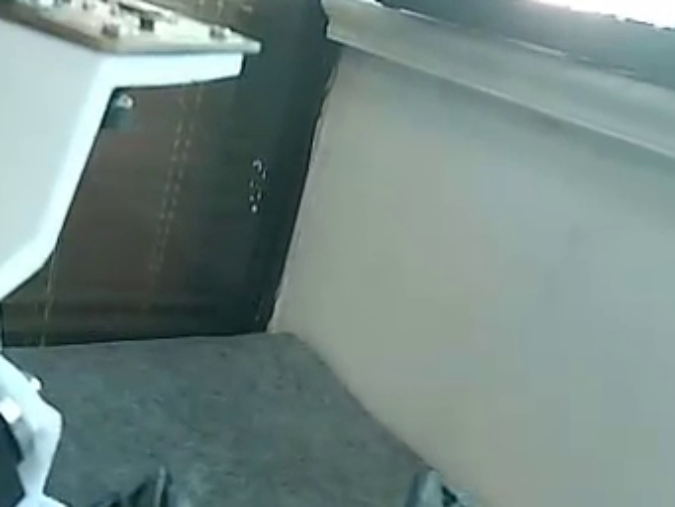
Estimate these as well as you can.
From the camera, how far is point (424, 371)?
623 mm
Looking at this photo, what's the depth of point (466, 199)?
593 mm
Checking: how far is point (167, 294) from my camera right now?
724 mm
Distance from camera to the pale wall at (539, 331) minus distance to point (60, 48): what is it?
414 mm
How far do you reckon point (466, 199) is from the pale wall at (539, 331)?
101 mm
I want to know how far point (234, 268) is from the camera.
747 mm
